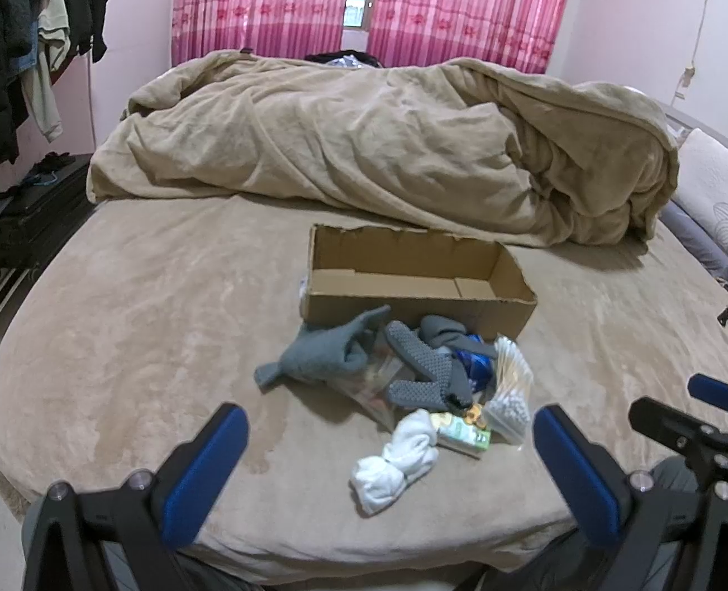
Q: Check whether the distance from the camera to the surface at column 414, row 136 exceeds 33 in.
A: no
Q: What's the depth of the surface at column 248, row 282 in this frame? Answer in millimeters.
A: Its depth is about 413 mm.
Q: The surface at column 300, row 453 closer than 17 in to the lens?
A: yes
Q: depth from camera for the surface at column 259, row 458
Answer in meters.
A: Close to 0.262 m.
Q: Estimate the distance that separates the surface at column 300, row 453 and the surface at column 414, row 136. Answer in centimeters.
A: Approximately 48.3 cm.
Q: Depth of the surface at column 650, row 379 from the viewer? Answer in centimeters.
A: Close to 37.1 cm.
